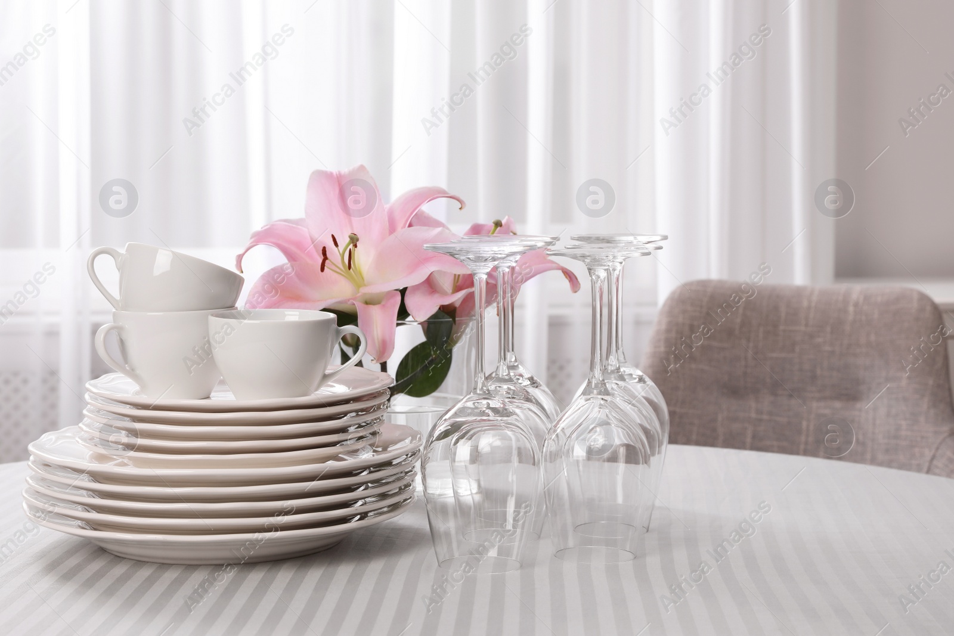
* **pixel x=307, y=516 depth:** 85.8cm
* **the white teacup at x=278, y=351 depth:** 88.3cm
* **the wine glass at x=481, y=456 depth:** 83.4cm
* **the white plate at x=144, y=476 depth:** 85.8cm
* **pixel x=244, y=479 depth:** 85.6cm
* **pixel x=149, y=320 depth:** 90.6cm
